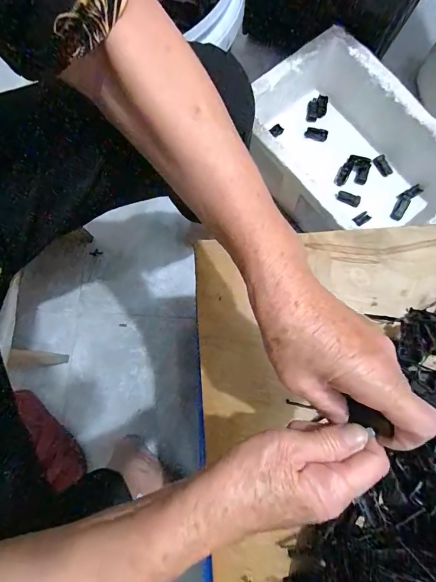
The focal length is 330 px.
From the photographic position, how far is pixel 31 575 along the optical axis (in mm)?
185

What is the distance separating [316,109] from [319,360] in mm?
691

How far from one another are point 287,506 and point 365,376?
0.286 ft

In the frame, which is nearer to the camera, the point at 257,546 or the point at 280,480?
the point at 280,480

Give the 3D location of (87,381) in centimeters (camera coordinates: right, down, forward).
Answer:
(-26.4, 18.3, 66.8)

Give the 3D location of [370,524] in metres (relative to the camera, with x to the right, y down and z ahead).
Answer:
(0.133, 0.205, 0.291)

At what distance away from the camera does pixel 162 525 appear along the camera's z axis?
18.9 cm

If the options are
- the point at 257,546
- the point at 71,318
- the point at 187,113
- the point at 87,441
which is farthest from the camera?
the point at 71,318

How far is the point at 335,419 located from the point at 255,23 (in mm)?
1120

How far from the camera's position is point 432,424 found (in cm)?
18.7

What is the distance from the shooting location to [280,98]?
0.680 metres

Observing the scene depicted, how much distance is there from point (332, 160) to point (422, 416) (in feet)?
2.134

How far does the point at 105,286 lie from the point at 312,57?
61.5 centimetres

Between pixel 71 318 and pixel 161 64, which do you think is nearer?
pixel 161 64

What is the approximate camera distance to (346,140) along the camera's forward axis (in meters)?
0.719

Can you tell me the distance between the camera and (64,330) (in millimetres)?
689

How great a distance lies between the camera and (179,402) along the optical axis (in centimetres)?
64.9

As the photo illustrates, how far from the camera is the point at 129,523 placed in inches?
7.87

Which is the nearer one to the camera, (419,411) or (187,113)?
(419,411)

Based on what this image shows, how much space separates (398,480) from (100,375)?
0.548 meters

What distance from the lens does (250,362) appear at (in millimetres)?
360

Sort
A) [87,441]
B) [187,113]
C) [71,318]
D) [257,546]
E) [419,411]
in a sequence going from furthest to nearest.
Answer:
1. [71,318]
2. [87,441]
3. [257,546]
4. [187,113]
5. [419,411]

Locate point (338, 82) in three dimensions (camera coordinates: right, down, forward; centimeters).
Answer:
(24.6, -42.8, 68.0)
